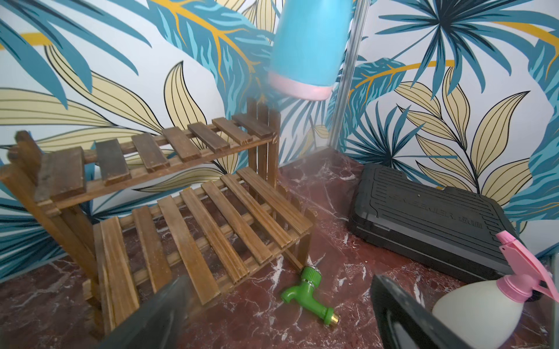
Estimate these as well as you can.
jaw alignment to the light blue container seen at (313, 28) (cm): 3 to the right and 12 up
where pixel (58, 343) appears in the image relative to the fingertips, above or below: below
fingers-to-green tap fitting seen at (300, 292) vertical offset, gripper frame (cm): 27 down
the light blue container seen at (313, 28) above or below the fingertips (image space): above
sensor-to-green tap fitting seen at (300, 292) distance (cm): 38
